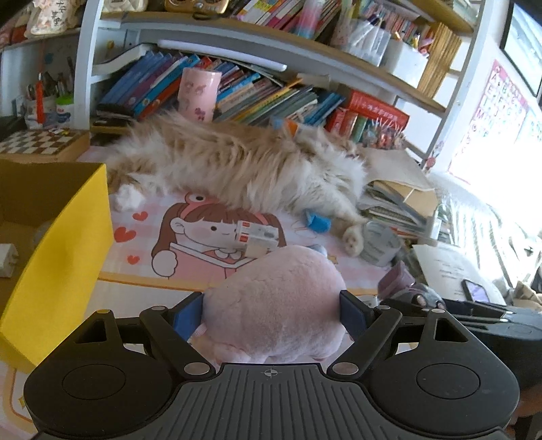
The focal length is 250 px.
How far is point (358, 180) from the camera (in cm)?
46.6
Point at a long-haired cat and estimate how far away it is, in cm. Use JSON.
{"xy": [244, 169], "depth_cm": 39.6}
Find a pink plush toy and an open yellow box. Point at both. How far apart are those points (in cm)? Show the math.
Pink plush toy: at (274, 305), depth ≈ 12.4 cm
Open yellow box: at (64, 257), depth ≈ 16.3 cm
Offset across the image ≈ 18.1 cm
Depth offset = 16.3 - 12.4 = 3.9 cm
Total distance = √(offset across the image² + depth offset²) = √(18.1² + 3.9²) = 18.5 cm
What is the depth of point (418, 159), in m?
0.635
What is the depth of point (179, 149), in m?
0.376
